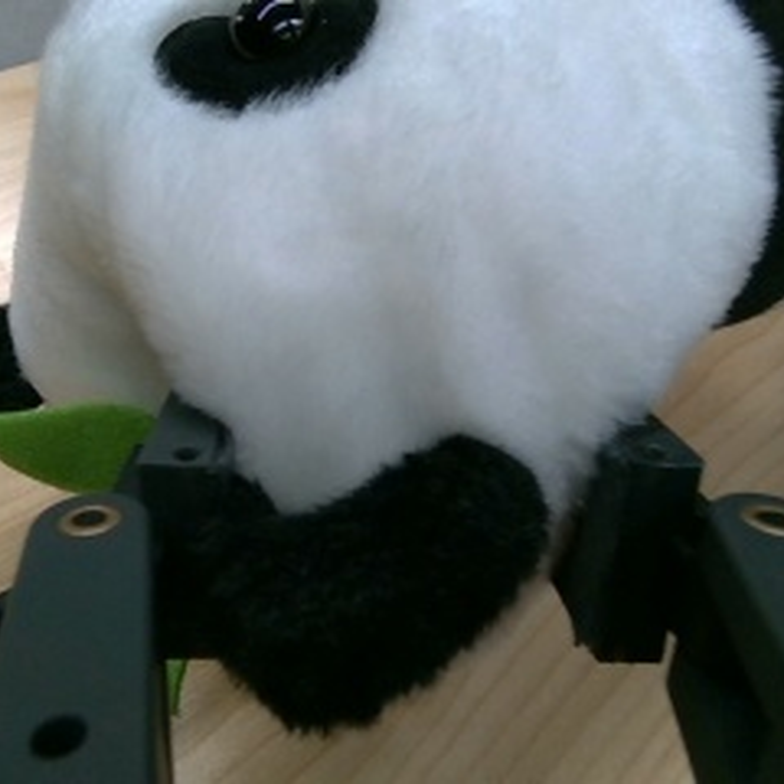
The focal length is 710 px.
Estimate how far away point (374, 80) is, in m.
0.09
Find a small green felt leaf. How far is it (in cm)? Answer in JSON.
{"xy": [66, 445], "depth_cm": 13.1}
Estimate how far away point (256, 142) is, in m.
0.09
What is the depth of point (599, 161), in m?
0.09
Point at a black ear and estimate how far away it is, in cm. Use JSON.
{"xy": [357, 586], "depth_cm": 8.9}
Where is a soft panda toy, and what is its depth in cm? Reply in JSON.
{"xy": [406, 217], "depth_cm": 8.9}
